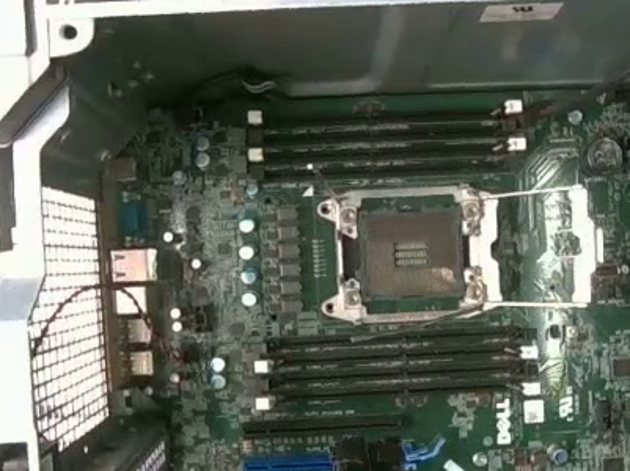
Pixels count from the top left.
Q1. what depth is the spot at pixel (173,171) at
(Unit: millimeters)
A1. 360 mm.

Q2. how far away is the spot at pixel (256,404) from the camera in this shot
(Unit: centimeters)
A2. 33.5 cm, roughly.

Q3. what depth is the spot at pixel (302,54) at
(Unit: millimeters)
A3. Approximately 300 mm.

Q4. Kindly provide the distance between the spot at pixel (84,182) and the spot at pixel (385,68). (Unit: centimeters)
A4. About 16.2 cm, straight-line.

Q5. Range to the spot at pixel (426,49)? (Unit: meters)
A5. 0.291 m or so.

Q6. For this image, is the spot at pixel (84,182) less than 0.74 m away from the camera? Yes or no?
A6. yes

